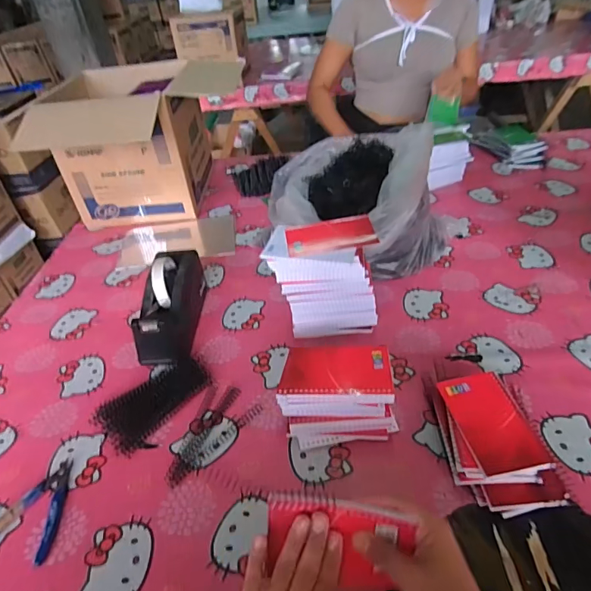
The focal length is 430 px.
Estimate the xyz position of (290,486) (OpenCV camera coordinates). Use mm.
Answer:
(-6, 231, 516)

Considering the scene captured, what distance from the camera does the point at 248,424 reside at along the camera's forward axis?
58.7 centimetres

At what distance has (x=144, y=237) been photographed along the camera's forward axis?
1052 millimetres

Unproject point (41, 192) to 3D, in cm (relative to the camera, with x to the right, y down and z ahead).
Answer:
(-140.3, -57.1, 234.8)

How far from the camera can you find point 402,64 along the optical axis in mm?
1205

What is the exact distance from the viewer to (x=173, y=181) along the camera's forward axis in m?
0.99

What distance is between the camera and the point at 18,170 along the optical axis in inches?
89.36

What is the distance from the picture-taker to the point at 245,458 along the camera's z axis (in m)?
0.55

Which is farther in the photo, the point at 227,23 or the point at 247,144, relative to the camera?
the point at 247,144

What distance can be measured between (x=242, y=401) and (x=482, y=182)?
0.83 meters

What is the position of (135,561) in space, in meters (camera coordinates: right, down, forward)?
(-0.175, 0.291, 0.466)

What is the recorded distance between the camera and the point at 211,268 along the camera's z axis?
886mm

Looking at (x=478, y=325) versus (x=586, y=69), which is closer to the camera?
(x=478, y=325)

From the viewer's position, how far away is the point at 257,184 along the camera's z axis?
113.6cm

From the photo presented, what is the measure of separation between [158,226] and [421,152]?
63.4 cm

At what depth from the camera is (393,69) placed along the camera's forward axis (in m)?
1.23

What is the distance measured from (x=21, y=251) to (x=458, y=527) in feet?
8.03

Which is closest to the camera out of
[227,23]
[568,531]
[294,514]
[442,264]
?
[294,514]

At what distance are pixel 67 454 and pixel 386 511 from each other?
0.44m

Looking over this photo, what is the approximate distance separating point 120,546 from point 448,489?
14.94 inches

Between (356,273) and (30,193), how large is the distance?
240.5 centimetres

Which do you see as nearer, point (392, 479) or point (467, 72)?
point (392, 479)

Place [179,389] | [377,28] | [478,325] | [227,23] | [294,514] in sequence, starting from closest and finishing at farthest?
[294,514] → [179,389] → [478,325] → [377,28] → [227,23]
